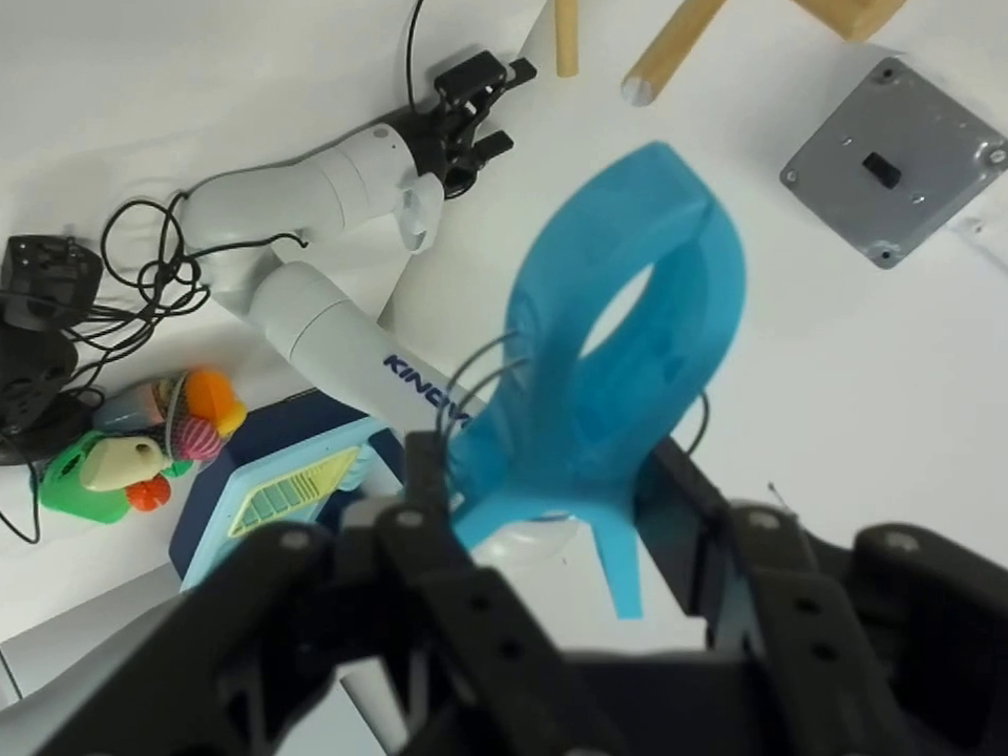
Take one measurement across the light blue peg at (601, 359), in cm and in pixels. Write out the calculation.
Real span ≈ 7.3 cm
Endpoints: (550, 512), (673, 150)
Apparent span = sqrt((673 - 550)^2 + (512 - 150)^2) = 382 px
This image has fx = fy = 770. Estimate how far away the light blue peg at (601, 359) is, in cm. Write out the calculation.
Depth = focal length * real span / apparent span = 770 * 7.3 / 382 = 14.7 cm
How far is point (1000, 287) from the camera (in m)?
0.543
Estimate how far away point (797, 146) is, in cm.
60.6
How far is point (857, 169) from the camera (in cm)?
53.4
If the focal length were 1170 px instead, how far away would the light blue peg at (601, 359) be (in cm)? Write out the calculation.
Depth = focal length * real span / apparent span = 1170 * 7.3 / 382 = 22.4 cm
